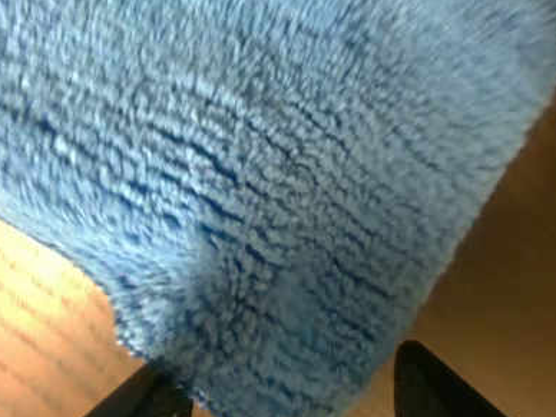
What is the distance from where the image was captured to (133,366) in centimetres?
11.7

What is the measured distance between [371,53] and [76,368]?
103 millimetres

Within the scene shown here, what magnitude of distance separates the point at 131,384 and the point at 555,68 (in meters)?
0.096

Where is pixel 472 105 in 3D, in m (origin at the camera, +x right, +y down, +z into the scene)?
(0.038, -0.020, 0.091)

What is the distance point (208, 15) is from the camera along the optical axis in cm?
8.5

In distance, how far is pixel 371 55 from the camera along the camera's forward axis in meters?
0.087

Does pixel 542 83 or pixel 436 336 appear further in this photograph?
pixel 436 336

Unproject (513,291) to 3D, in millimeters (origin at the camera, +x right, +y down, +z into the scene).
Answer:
(54, 19, 105)

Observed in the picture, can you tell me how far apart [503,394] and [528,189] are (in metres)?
0.054

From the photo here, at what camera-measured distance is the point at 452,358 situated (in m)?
0.112

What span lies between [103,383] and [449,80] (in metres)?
0.109

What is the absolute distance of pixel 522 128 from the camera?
92 mm

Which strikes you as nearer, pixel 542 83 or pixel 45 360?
pixel 542 83

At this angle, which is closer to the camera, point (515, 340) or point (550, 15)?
point (550, 15)

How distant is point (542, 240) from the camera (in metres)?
0.100

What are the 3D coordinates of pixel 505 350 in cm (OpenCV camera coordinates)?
(5.5, 3.4, 11.1)

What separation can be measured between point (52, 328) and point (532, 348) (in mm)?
117

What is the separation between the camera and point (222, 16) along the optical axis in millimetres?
85

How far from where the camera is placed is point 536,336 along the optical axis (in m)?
0.109

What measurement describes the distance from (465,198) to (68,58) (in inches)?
3.25

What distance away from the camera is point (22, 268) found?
0.109 meters
